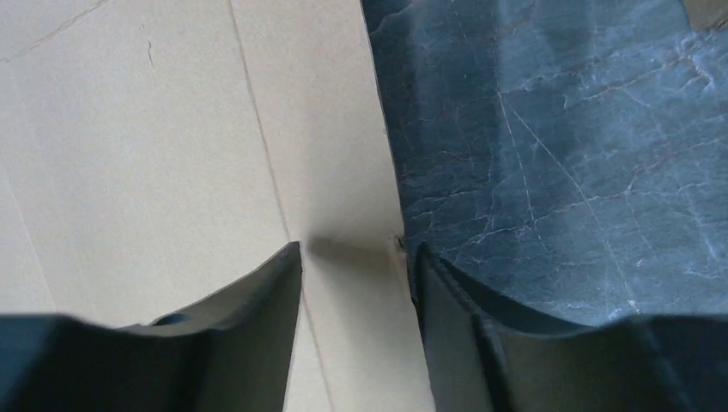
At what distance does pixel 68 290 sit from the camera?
0.253 metres

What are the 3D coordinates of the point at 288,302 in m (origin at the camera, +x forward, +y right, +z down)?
(0.109, -0.022, 0.028)

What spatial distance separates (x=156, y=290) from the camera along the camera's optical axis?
8.59 inches

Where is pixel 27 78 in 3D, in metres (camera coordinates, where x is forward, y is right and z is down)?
(0.230, -0.209, -0.081)

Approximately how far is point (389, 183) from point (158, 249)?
0.141 meters

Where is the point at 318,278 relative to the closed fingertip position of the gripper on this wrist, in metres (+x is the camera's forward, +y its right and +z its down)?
(0.028, -0.019, 0.017)

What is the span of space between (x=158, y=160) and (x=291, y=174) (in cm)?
8.3

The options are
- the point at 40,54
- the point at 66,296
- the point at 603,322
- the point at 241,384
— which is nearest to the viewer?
the point at 241,384

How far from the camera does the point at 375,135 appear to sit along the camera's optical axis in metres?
0.164

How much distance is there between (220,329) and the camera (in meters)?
0.067

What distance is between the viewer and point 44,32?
22.1cm

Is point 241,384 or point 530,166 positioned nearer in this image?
point 241,384

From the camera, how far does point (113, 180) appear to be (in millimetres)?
216

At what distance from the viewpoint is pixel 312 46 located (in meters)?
0.165

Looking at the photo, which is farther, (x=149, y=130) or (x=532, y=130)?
(x=149, y=130)

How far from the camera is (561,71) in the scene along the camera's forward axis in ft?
0.522

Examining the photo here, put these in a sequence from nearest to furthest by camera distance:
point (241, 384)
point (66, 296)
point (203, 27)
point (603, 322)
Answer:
point (241, 384) → point (603, 322) → point (203, 27) → point (66, 296)

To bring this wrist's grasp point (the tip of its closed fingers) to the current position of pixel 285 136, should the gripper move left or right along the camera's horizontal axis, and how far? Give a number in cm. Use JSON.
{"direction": "left", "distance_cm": 3.4}

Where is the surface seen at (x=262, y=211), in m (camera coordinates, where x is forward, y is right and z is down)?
(0.182, -0.049, 0.002)

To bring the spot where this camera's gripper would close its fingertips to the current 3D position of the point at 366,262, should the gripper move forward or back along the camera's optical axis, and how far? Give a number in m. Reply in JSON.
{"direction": "forward", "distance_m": 0.019}

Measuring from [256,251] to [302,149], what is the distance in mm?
57

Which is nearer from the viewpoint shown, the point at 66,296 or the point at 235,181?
the point at 235,181

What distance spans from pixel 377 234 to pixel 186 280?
0.382ft

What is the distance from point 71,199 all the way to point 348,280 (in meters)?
0.193

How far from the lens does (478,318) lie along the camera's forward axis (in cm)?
7.5

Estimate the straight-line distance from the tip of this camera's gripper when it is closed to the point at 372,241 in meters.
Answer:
0.019

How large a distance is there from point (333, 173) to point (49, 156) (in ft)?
0.652
